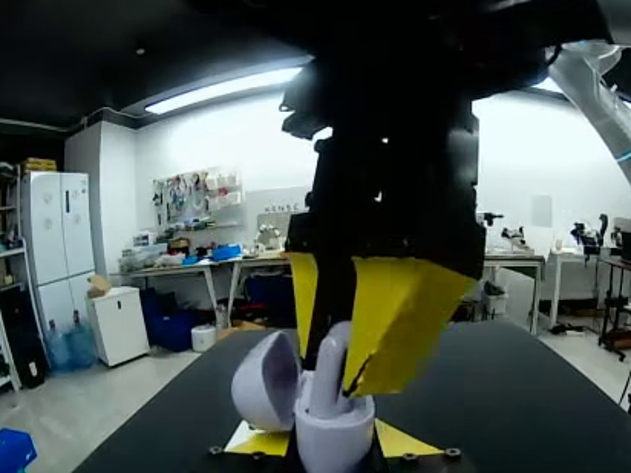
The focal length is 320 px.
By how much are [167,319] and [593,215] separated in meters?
4.38

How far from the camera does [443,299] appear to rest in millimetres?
67

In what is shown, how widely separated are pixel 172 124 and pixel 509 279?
13.548 ft

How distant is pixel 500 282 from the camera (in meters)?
2.81

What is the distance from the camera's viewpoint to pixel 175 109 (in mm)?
3535

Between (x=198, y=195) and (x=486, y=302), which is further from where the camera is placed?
(x=198, y=195)

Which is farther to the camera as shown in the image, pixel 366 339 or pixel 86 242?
pixel 86 242

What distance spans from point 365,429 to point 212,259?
9.836 ft

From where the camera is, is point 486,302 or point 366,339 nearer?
point 366,339

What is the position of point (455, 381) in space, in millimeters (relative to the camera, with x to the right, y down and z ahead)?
(209, 211, 413)

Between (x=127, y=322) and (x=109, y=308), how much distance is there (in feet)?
0.71

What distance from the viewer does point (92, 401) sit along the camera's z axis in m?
1.65

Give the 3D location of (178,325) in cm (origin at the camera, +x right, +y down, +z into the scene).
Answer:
(-121.1, 72.5, 257.4)

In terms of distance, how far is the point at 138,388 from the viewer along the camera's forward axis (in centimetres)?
187.9

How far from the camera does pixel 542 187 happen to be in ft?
8.77

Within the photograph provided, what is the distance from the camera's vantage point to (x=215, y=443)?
0.31 meters

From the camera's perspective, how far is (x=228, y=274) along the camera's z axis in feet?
10.47

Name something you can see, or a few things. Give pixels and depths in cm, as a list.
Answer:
- case (333, 435): 7.3 cm
